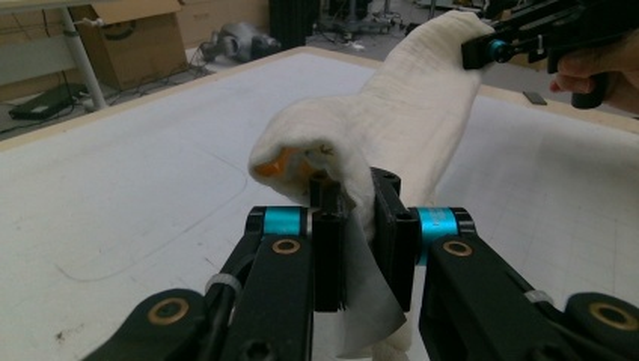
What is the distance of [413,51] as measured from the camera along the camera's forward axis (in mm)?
260

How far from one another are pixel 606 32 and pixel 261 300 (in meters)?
0.317

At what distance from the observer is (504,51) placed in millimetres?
259

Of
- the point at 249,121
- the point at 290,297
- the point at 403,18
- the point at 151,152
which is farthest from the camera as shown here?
the point at 403,18

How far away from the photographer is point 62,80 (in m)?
2.053

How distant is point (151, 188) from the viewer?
27.2cm

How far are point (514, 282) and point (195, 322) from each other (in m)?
0.061

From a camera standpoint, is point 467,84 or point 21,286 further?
point 467,84

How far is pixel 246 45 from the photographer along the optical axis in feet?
7.753

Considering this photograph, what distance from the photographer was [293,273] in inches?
2.57

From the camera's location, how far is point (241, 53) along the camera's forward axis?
239.7 centimetres

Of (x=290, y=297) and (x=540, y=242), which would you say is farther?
(x=540, y=242)

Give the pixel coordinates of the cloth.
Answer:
(400, 128)

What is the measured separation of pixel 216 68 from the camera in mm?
2408

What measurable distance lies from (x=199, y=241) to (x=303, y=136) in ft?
0.515

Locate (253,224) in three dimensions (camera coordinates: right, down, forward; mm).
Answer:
(-17, 12, 86)

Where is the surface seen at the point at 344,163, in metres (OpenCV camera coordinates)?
(0.007, -0.005, 0.100)

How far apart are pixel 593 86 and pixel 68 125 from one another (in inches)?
21.08
